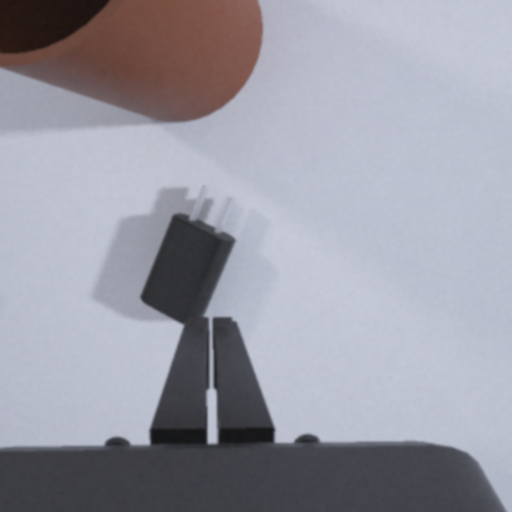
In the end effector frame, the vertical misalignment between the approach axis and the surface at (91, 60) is 7.9 centimetres up.
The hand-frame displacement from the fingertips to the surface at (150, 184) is 2.8 centimetres left, 1.1 centimetres up and 9.1 centimetres forward.
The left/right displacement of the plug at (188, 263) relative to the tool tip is 0.9 centimetres left.
